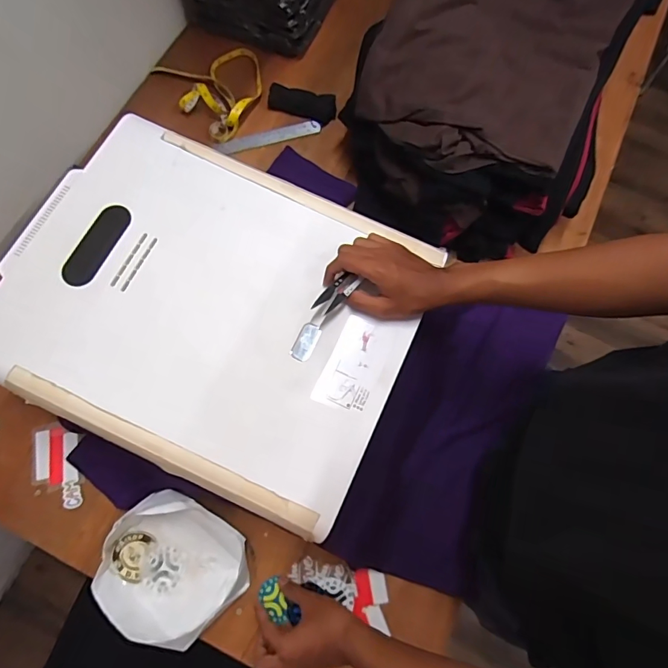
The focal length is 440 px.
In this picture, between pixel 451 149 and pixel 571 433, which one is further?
pixel 451 149

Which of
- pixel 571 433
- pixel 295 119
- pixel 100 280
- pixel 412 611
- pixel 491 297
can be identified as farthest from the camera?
pixel 295 119

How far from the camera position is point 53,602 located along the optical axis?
1.30 metres

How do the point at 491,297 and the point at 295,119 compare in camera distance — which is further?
the point at 295,119

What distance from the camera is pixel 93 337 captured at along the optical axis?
53.3 cm

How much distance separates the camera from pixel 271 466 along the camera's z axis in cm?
51.1

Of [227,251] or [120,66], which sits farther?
[120,66]

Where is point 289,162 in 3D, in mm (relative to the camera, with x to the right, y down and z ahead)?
(-82, -314, 798)

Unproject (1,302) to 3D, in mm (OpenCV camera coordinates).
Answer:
(-413, -39, 541)

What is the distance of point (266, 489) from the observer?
50.3cm

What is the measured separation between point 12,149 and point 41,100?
0.12 meters

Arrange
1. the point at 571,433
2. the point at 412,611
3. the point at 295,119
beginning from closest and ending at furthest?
the point at 571,433 < the point at 412,611 < the point at 295,119

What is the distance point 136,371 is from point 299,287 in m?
0.23

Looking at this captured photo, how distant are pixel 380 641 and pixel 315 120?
0.83 m

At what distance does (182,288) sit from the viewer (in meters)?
0.56

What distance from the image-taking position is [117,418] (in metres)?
0.51

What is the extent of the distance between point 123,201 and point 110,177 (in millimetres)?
43

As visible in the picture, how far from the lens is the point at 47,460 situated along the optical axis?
2.172 feet

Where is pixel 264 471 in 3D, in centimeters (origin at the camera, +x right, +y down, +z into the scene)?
(-8.1, 16.1, 50.8)

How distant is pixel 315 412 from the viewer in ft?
1.73

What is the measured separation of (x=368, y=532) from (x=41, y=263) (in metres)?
0.57

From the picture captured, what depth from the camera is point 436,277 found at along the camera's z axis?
52.2 centimetres

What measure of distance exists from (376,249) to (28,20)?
32.93 inches
